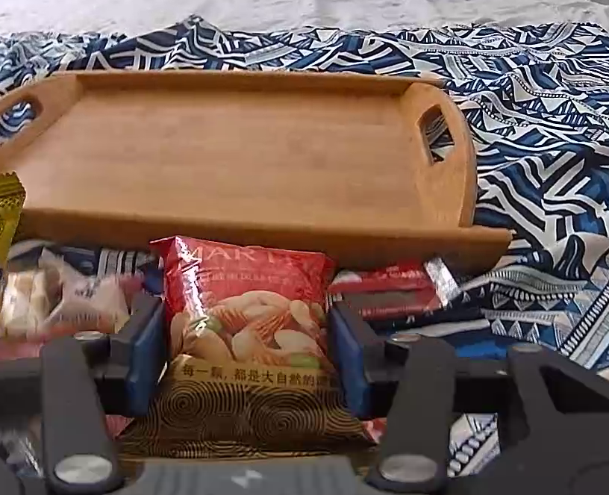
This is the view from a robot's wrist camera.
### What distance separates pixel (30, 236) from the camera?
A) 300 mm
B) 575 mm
A)

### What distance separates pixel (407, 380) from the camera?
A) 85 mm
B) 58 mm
A)

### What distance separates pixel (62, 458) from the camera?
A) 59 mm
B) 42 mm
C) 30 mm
A)

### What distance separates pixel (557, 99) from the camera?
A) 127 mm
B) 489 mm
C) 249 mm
B)

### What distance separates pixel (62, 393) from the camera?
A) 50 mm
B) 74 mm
B)

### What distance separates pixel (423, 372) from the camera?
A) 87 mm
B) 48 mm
A)

